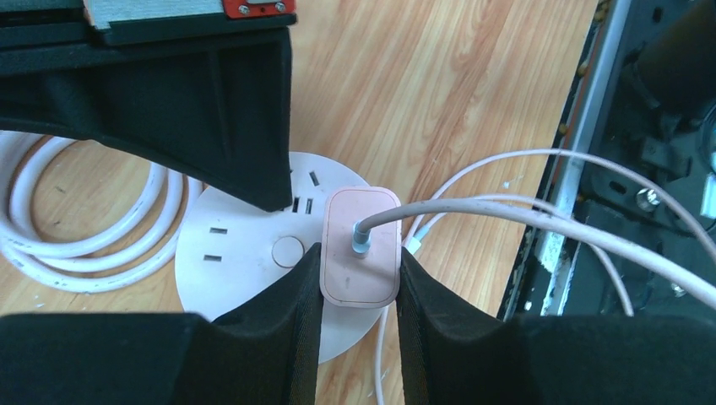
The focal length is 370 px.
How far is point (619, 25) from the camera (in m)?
0.26
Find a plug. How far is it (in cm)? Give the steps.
Position in the image: (359, 265)
Edges: (357, 307), (364, 188)
Size in pixels = √((364 − 357)² + (307 − 188)²) = 119 px
Actual size ≈ 4.1 cm
Depth = focal length × actual size / size in pixels = 370 × 4.1 / 119 = 12.7 cm
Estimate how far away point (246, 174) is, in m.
0.14
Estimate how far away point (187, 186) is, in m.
0.20
